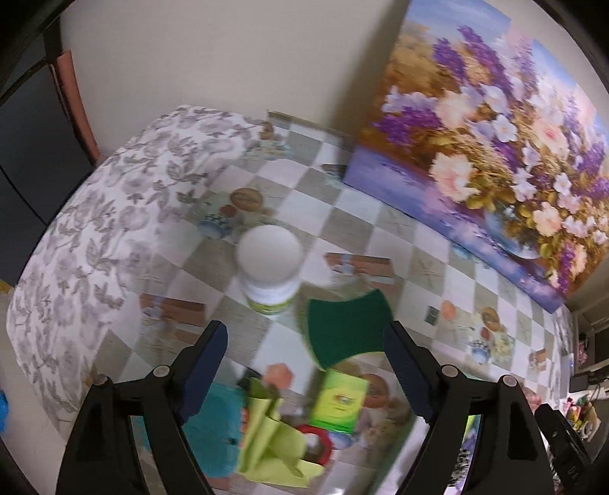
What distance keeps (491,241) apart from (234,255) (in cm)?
41.0

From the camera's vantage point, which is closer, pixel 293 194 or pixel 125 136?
pixel 293 194

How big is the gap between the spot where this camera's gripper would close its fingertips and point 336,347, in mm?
112

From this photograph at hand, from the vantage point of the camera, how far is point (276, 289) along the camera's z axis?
0.614 feet

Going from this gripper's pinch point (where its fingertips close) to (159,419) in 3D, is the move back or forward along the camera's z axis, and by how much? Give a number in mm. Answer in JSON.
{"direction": "back", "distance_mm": 83}

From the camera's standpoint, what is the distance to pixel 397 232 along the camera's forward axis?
0.330 meters

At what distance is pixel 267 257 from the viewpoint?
175 millimetres

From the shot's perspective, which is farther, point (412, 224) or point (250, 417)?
point (412, 224)

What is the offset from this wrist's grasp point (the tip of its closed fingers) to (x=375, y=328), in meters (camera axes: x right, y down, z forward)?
(0.077, 0.037, 0.105)

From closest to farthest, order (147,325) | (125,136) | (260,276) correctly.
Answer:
(260,276) → (147,325) → (125,136)

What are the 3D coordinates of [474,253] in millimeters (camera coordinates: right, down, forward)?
(301, -15, 332)

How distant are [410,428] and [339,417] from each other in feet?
0.288

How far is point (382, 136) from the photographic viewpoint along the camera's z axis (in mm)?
285

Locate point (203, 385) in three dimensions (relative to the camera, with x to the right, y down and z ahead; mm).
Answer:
(-41, 51, 80)

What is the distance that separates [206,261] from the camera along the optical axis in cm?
27.5

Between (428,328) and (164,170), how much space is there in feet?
1.594

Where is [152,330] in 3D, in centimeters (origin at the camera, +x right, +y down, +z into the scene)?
(-17.9, 8.1, 22.7)

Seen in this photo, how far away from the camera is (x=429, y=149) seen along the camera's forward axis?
26.7 centimetres

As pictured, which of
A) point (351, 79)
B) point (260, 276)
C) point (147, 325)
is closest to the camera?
point (260, 276)

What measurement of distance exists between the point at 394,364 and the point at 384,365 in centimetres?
17.2

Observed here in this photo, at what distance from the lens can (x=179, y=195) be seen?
1.036ft

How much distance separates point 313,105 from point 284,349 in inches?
16.59

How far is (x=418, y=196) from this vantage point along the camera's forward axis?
321mm

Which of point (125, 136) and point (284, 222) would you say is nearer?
point (284, 222)

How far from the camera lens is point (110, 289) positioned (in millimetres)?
236

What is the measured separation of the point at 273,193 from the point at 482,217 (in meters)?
0.335

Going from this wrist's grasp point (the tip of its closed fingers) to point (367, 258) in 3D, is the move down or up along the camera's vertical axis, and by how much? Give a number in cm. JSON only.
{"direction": "up", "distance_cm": 3.9}
